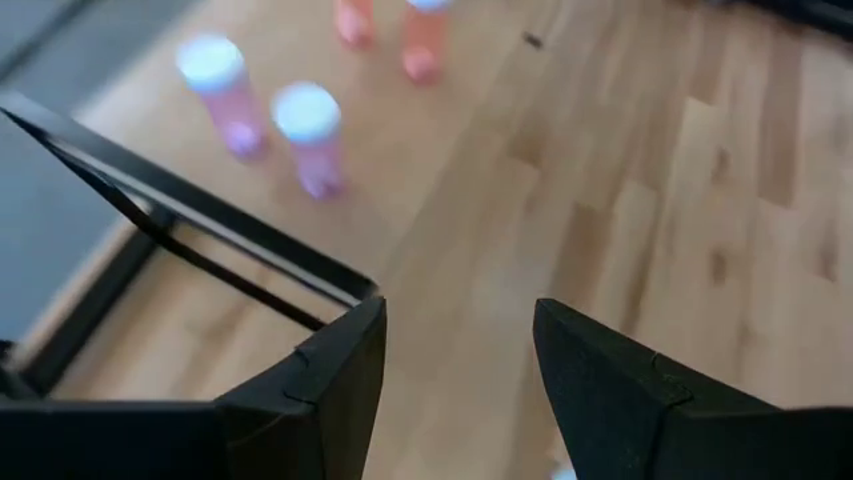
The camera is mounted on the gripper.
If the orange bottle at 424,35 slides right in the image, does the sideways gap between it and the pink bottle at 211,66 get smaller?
no

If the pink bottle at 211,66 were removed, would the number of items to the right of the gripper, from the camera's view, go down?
no

